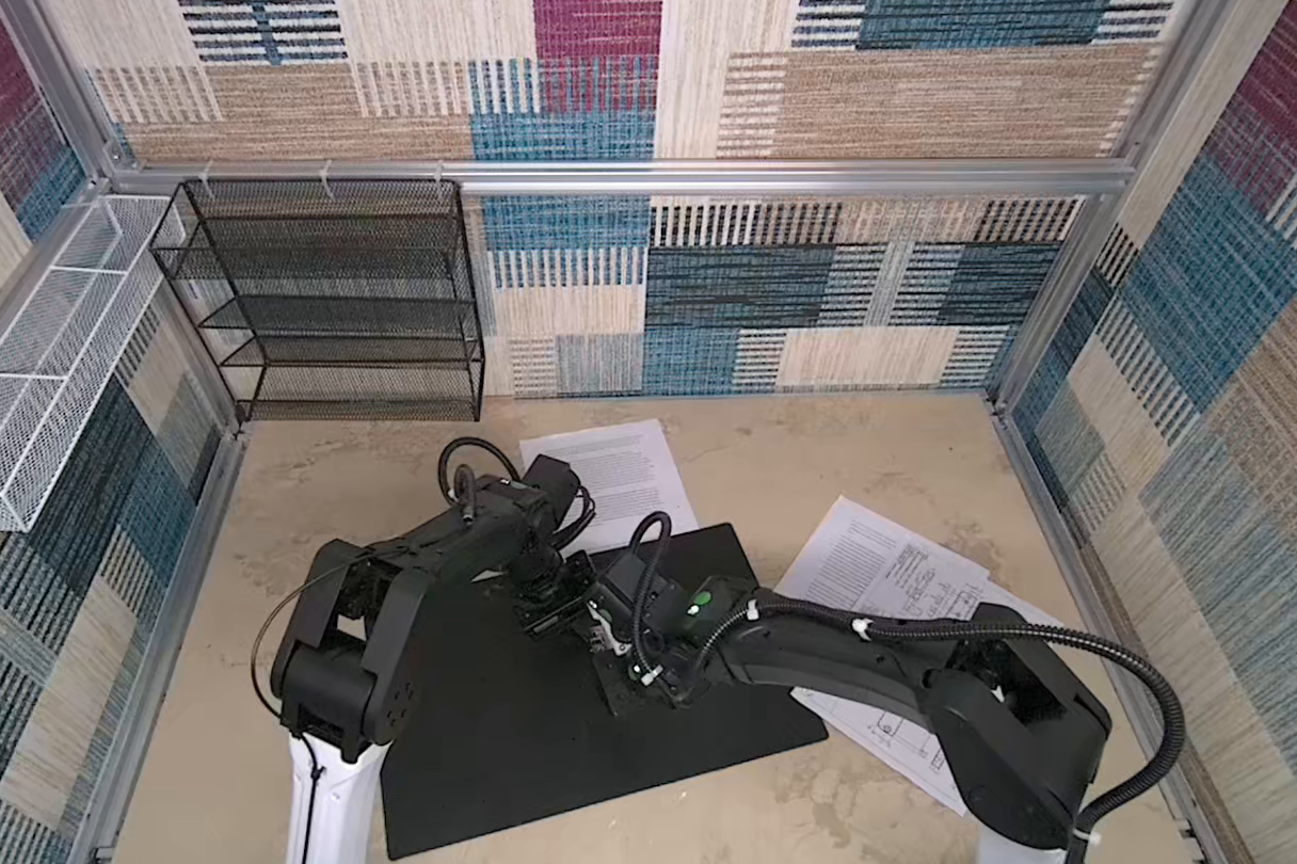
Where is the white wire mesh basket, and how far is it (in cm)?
(2, 456), 72.0 cm
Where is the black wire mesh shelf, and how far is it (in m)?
(314, 300), 1.126 m
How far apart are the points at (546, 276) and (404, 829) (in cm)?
70.8
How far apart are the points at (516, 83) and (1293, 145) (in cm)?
75.9
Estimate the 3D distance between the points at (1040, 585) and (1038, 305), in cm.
38.8
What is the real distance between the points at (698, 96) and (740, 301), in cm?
30.8
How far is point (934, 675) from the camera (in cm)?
50.3
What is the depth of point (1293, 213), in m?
0.751
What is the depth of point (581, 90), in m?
0.905
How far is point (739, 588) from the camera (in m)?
0.663
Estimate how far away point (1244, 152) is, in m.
0.809
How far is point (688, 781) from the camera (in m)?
0.878
